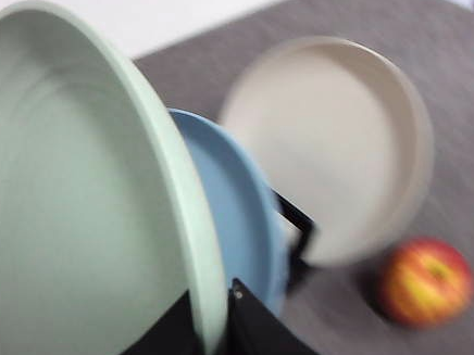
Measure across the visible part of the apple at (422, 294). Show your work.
Physical size ≈ 7.7 cm
Opposite edges: (408, 325), (448, 244)
Size in pixels = sqrt((448 - 408)^2 + (325 - 244)^2) = 90 px
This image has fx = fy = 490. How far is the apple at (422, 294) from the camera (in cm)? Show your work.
Distance = focal length * physical size / size in pixels = 490 * 7.7 / 90 = 41.9 cm
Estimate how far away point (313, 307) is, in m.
0.449
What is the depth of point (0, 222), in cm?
21.8
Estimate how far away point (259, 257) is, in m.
0.311
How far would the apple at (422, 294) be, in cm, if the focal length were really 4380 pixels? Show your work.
Distance = focal length * physical size / size in pixels = 4380 * 7.7 / 90 = 374.7 cm
